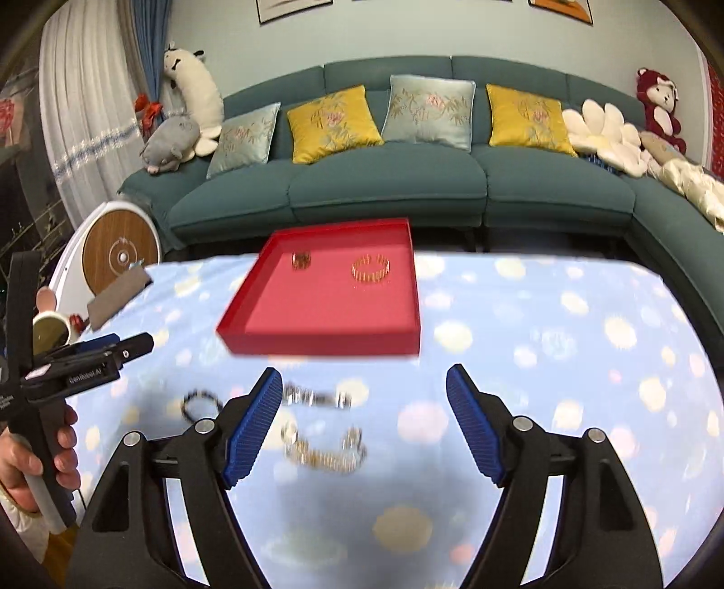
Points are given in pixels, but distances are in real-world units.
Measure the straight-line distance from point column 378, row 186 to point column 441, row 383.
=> That's roughly 75.7 centimetres.
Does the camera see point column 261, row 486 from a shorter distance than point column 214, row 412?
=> Yes.
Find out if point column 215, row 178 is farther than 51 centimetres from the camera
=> Yes.
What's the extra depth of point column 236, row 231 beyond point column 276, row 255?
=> Looks like 62.0 centimetres.
